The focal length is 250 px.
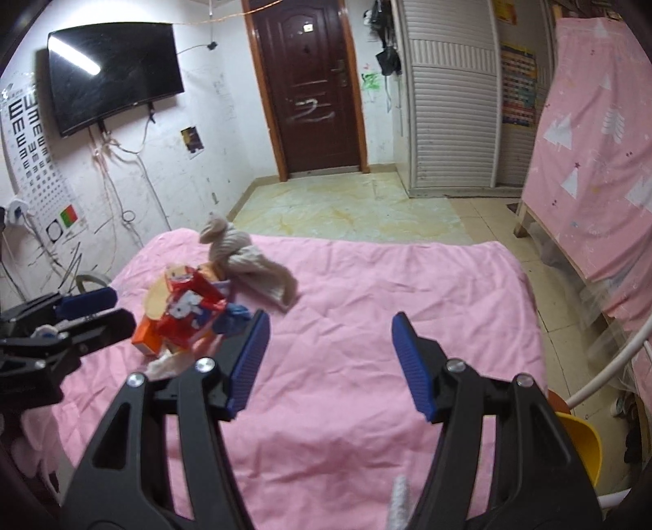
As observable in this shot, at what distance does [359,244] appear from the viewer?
29.4 cm

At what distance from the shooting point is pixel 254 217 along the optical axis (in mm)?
2008

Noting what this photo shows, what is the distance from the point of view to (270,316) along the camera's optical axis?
0.233 metres

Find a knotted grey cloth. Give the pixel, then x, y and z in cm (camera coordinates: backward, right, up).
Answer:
(248, 261), at (-23.8, -8.0, -0.4)

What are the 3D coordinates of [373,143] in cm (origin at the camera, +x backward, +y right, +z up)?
(-222.8, 41.9, 109.8)

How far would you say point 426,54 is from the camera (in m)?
1.159

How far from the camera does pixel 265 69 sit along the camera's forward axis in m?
1.792

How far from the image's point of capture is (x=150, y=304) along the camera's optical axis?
21.7 cm

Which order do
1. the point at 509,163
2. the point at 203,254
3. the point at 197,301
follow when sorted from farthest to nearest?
the point at 509,163 > the point at 203,254 > the point at 197,301

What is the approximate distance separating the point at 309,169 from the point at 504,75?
6.775ft

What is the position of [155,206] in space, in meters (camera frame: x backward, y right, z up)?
(-1.135, -0.974, 0.282)

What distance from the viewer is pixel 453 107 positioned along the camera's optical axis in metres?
1.379

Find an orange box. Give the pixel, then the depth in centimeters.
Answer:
(147, 336), 19.4 centimeters

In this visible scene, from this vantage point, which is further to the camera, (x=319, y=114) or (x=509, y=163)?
(x=319, y=114)

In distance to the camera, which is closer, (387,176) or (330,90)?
(330,90)

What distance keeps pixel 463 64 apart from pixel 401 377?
1919mm

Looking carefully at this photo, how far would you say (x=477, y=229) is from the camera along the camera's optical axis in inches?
58.32

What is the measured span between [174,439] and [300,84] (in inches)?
98.01

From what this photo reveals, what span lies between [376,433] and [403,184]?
214.6 centimetres

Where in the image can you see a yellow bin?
[582,444]
